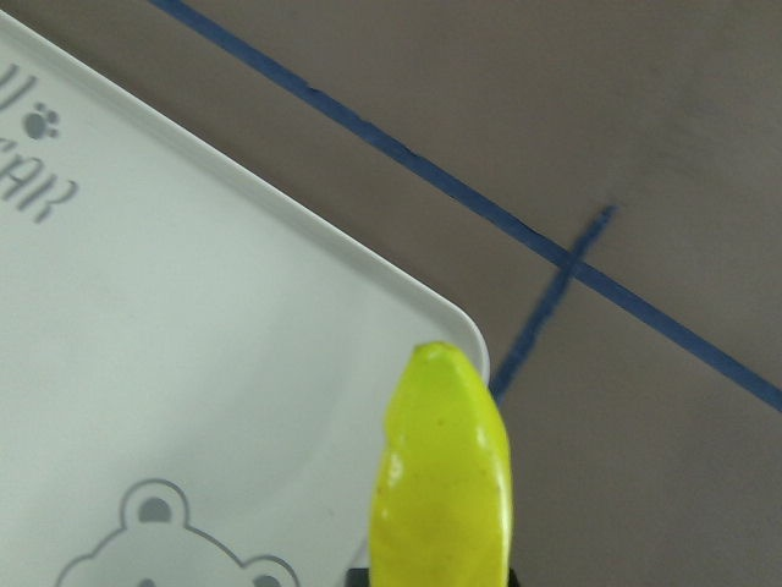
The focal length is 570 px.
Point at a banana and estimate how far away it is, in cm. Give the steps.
Pixel: (441, 522)
Opposite edges: (380, 464), (508, 464)
Size in the image = 508 − 380 = 128 px
Physical size ≈ 3.1 cm
Distance = focal length × physical size ÷ size in the image = 570 × 3.1 ÷ 128 = 13.8 cm
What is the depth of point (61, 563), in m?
0.270
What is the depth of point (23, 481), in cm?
27.3
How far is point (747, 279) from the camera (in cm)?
30.4
